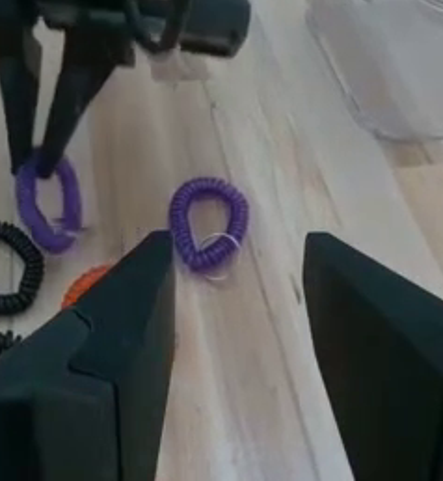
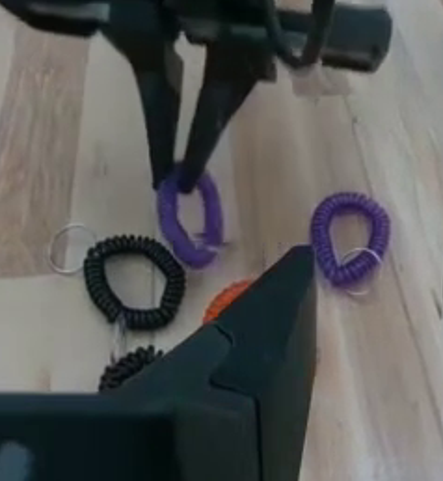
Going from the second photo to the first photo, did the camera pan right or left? right
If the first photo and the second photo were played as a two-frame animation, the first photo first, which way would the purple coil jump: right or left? right
